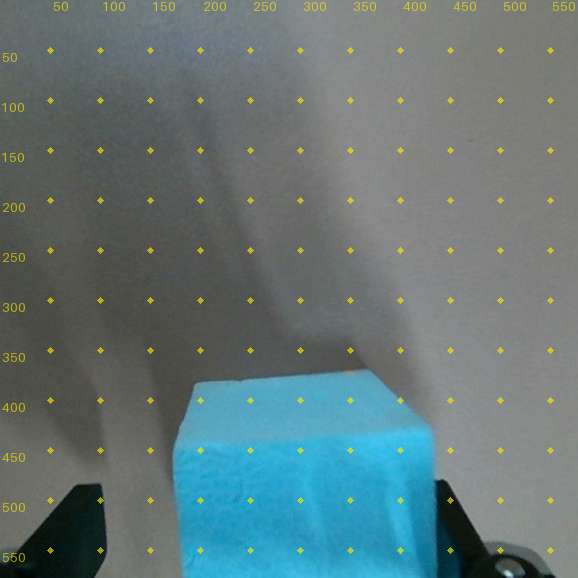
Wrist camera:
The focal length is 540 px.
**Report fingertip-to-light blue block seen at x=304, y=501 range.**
around 5.2 cm

